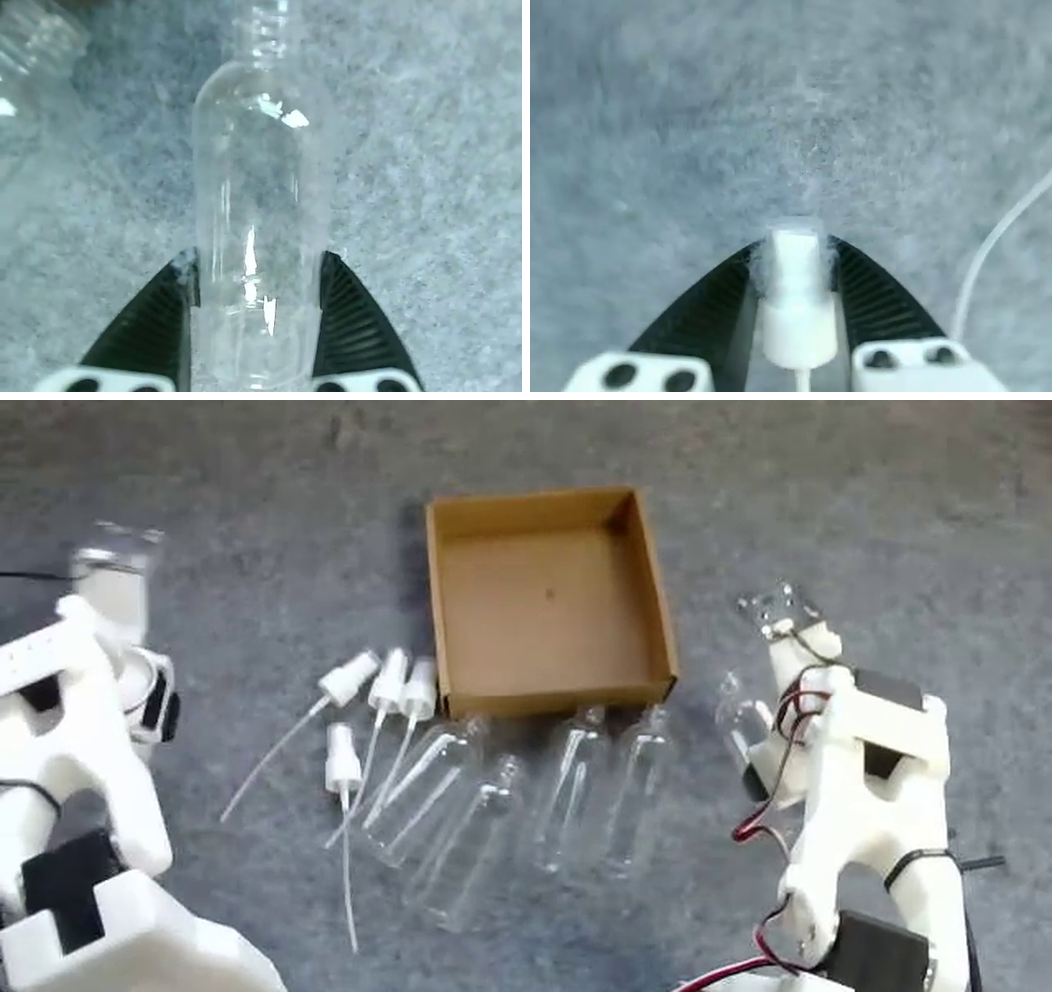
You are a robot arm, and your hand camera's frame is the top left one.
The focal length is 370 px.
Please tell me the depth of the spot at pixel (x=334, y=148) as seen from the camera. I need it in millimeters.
Looks like 127 millimeters.
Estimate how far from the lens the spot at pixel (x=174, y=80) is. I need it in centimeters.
About 11.8 centimeters from the camera.
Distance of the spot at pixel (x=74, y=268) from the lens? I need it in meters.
0.137 meters from the camera.
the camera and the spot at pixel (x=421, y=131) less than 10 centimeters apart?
Nope
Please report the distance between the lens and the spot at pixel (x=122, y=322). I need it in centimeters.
The camera is 8.7 centimeters from the spot at pixel (x=122, y=322).
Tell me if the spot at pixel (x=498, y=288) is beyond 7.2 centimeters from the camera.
Yep
